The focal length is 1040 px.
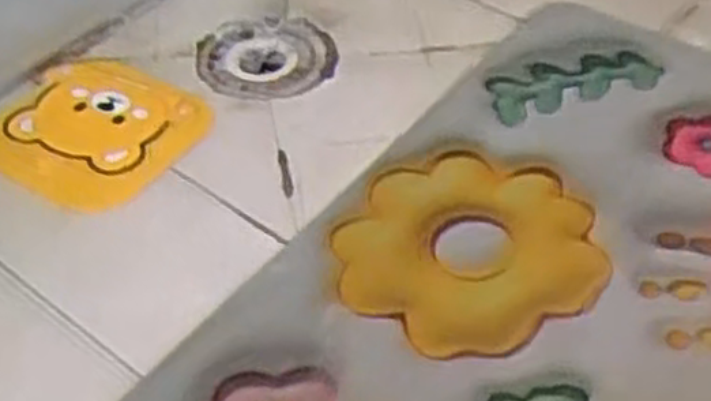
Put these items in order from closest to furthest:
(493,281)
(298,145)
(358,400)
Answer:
1. (358,400)
2. (493,281)
3. (298,145)

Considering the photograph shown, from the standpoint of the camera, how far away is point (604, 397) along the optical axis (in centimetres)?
56.9

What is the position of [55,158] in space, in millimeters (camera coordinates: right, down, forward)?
(-203, -28, 695)

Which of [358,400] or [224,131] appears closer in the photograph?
[358,400]

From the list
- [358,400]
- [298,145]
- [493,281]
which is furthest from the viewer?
[298,145]

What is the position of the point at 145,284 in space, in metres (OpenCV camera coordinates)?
(-0.128, 0.051, 0.627)

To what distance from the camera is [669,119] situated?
2.365 ft

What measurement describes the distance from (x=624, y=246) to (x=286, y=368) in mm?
226

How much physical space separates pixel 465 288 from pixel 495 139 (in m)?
0.131

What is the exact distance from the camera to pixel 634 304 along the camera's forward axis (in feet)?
1.995

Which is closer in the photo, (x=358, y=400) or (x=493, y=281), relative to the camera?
(x=358, y=400)

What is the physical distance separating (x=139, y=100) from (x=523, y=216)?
0.931ft

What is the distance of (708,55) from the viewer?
768 millimetres

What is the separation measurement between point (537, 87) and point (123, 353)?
0.348 meters

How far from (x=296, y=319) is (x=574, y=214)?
195 millimetres

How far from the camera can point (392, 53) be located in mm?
778

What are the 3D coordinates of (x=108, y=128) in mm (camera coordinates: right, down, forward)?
(-170, -49, 708)

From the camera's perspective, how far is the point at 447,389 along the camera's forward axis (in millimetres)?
573

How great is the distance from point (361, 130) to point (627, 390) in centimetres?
26.1

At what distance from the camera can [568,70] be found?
764 millimetres

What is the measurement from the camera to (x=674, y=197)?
0.672 meters

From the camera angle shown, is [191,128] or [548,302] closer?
[548,302]

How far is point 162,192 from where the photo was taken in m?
0.672
